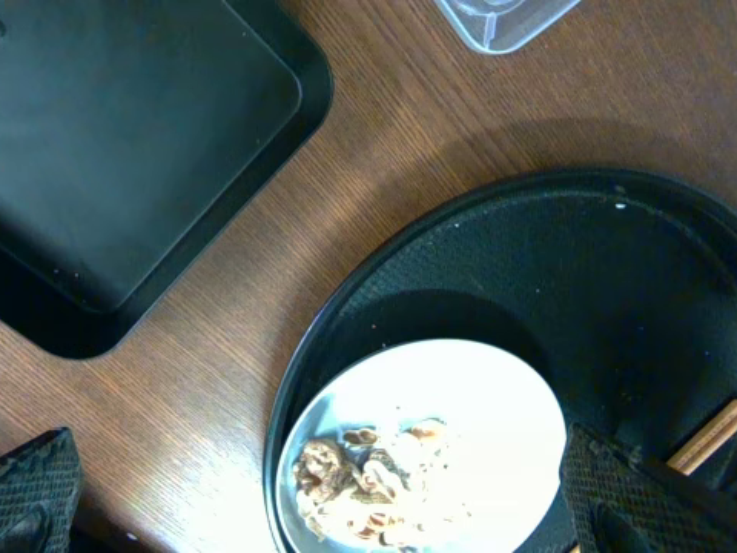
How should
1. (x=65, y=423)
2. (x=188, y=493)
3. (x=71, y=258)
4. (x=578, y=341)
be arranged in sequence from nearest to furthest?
(x=71, y=258), (x=65, y=423), (x=188, y=493), (x=578, y=341)

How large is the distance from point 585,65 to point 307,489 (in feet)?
0.964

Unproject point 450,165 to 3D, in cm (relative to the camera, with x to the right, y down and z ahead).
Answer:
(4.5, -6.2, 28.4)

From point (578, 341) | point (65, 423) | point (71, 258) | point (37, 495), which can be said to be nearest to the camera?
point (37, 495)

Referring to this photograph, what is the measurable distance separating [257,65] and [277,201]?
0.226ft

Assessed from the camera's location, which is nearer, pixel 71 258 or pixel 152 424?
pixel 71 258

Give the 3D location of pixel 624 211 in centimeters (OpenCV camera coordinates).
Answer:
(15.4, -3.9, 31.4)

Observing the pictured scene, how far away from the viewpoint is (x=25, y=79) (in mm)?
220

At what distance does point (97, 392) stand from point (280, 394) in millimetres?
104

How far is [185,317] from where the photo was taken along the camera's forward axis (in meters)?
0.272

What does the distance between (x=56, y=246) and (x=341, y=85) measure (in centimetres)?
17.0

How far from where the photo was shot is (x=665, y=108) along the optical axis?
0.305m

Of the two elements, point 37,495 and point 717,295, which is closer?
point 37,495

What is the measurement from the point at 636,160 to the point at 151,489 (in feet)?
1.165

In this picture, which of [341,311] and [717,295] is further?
[717,295]

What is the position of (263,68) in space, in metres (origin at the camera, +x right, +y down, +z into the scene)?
(-0.053, -0.103, 0.244)

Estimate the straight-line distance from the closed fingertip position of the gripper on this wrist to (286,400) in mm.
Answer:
196

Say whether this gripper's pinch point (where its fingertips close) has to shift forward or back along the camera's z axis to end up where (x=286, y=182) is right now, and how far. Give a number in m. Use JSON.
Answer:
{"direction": "forward", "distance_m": 0.170}

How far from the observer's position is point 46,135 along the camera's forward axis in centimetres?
22.9

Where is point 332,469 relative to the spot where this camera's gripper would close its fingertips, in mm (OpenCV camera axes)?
(-13, 83, 207)

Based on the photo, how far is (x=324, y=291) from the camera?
28.7 cm

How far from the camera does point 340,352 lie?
0.971 feet

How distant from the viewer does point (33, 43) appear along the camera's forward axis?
21.7 centimetres

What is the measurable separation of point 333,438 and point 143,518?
0.131 metres

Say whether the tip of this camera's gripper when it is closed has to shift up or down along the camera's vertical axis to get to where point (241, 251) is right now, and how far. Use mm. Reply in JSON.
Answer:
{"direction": "up", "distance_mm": 48}

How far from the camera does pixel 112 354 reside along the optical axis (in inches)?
10.55

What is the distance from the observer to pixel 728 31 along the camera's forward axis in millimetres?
301
